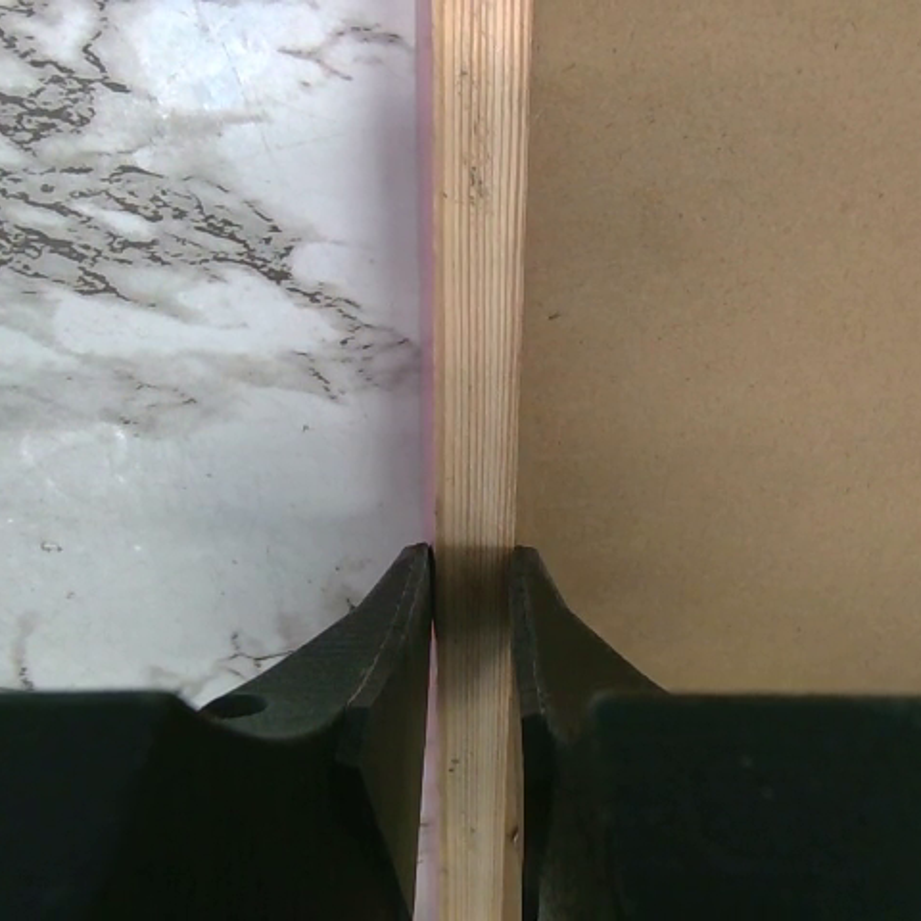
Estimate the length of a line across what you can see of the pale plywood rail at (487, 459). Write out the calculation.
Actual size ~ 1.4 cm
Opposite edges: (437, 459), (516, 460)
Size in pixels = sqrt((516 - 437)**2 + (460 - 459)**2) = 79 px
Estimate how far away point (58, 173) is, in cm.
12.2
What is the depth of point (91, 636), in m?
0.151
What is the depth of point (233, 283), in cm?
13.4
